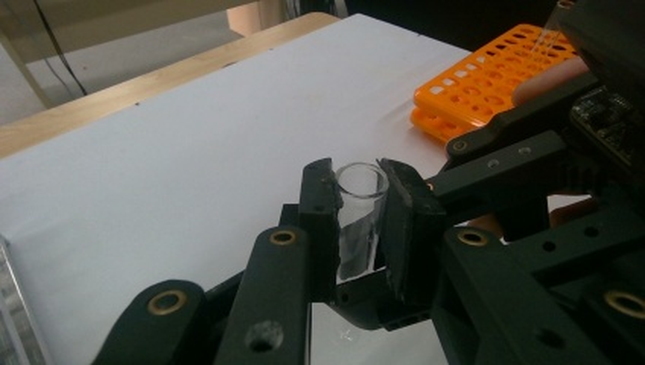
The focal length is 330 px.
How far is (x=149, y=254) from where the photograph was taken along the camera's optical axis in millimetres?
241

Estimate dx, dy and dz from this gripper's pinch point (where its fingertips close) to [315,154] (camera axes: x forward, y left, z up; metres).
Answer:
(0.207, 0.016, 0.029)

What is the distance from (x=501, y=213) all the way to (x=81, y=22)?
5.060 ft

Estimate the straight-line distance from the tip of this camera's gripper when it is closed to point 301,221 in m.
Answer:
0.035

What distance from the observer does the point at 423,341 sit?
0.200 meters

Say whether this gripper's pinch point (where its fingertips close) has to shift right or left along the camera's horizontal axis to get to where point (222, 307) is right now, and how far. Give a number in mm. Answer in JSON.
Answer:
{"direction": "left", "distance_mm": 32}

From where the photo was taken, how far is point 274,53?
18.36 inches

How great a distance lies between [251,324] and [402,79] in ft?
1.352

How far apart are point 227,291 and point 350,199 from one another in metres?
0.039

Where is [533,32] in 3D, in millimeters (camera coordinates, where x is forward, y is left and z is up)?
(400, -258, 184)

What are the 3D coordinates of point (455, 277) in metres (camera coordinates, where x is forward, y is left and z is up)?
(0.065, -0.026, -0.019)

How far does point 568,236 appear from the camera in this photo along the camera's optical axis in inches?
3.71

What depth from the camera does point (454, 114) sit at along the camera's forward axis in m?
0.288

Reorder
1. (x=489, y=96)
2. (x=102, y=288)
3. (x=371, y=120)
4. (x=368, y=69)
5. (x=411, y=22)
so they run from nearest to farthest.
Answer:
(x=102, y=288) < (x=489, y=96) < (x=371, y=120) < (x=368, y=69) < (x=411, y=22)

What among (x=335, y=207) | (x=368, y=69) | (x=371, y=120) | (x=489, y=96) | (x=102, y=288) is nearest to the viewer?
(x=335, y=207)

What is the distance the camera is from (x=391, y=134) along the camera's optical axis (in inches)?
13.37

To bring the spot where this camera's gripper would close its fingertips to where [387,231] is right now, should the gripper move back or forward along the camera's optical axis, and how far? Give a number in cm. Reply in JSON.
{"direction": "back", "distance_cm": 2.0}

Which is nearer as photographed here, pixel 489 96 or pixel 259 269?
pixel 259 269

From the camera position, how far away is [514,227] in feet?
0.403

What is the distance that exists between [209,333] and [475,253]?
55 millimetres

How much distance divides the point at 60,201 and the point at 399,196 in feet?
1.009

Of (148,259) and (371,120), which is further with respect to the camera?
(371,120)

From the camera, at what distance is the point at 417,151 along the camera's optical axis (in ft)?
1.055

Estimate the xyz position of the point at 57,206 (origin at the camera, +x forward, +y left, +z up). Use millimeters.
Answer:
(272, 221, -19)

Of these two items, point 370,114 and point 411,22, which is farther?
point 411,22

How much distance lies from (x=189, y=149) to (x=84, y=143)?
110 millimetres

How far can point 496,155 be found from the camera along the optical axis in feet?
0.378
